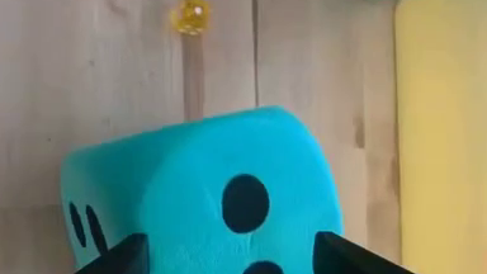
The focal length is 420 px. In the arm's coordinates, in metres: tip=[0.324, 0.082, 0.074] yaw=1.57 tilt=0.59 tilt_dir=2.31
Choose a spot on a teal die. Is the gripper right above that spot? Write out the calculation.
Teal die: pixel (203, 265)
Going straight down, the gripper lands at: (213, 252)
Gap right in the image ≈ -0.003 m
Gap up in the image ≈ -0.004 m
Image right, in the arm's axes = (cos(yaw), sin(yaw)) = (cos(1.57), sin(1.57)) = (0.001, 1.000)
Image up, in the arm's axes = (-sin(yaw), cos(yaw)) = (-1.000, 0.001)
Move = gap right × image right + gap up × image up = -0.003 × (0.001, 1.000) + (-0.004) × (-1.000, 0.001) = (0.004, -0.003) m
Goal = tip + move = (0.324, 0.082) + (0.004, -0.003) = (0.328, 0.079) m
Length of the move = √(0.004² + (-0.003)²) = 0.005 m
Lined up (within 0.02 m)? 0.005 < 0.02, so yes
